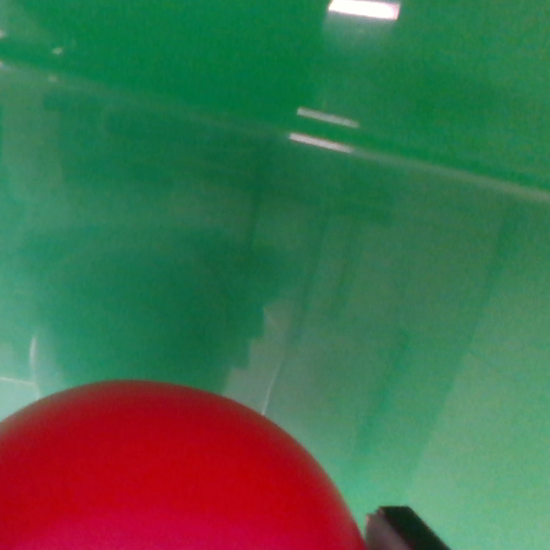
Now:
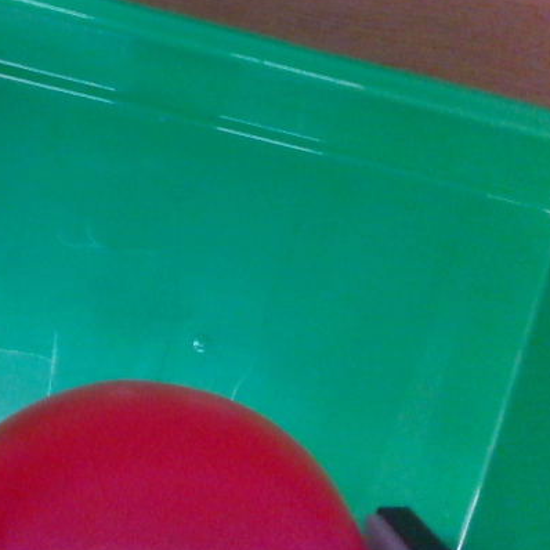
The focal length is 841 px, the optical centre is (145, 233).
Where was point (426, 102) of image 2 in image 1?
out of view
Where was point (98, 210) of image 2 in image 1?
[95, 318]
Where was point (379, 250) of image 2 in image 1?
out of view
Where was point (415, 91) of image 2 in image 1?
out of view
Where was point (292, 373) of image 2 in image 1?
out of view
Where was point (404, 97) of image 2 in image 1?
out of view
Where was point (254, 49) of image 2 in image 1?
out of view
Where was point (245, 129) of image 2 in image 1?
[401, 151]
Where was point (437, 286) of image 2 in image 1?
out of view
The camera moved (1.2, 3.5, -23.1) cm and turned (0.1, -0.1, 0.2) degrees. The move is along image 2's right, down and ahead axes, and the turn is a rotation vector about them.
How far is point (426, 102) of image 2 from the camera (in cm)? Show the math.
Match in image 1: out of view, so can't triangulate
Depth ≈ 32.0 cm
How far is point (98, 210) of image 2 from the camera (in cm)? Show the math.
Match in image 1: (95, 318)
Lens distortion: small
Without the rotation = (95, 318) rotated by (-0.1, 0.1, -0.2) degrees = (97, 320)
Parallax in y = 320 - 210 = 110 px
Pixels from centre = 320 - 233 = 87 px
Depth = (focal length * move down - pixels from centre * move ahead) / parallax = (841 * 3.5 - 87 * (-23.1)) / 110 = (2943.5 - (-2009.7)) / 110 = 4953.2 / 110 = 45.0 cm
